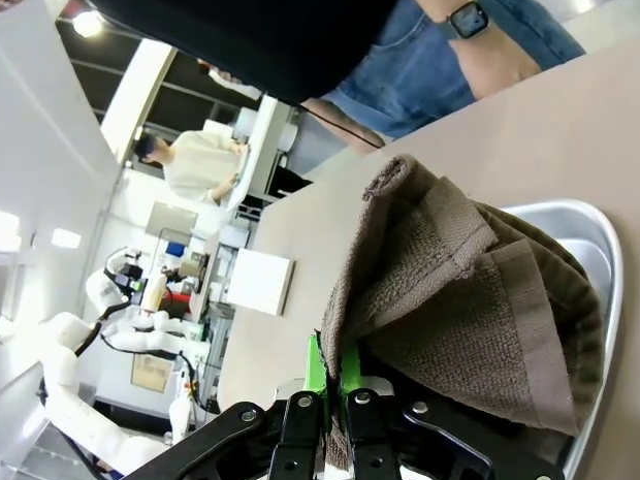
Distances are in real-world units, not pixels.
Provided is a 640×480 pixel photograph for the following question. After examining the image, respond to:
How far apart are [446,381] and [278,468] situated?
72mm

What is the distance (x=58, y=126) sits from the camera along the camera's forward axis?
8.718 feet

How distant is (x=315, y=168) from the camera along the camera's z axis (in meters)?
3.299

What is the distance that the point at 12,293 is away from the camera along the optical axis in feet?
8.075

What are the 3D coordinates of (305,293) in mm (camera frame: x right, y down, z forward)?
(-24, 85, 599)

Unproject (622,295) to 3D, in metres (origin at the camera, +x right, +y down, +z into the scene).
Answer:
(0.159, 0.029, 0.151)

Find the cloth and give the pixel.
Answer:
[474,299]

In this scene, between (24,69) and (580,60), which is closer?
(580,60)

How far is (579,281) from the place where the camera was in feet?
0.448

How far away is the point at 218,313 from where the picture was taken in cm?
241.9

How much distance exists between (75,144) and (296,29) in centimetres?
372.5

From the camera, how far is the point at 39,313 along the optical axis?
309.8cm

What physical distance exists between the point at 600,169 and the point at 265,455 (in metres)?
0.231

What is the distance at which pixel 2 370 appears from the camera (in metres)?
2.291

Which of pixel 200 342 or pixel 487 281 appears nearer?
pixel 487 281

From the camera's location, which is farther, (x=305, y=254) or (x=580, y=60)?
(x=305, y=254)

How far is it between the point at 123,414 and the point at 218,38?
563.7cm

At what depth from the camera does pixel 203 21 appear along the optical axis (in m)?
0.408
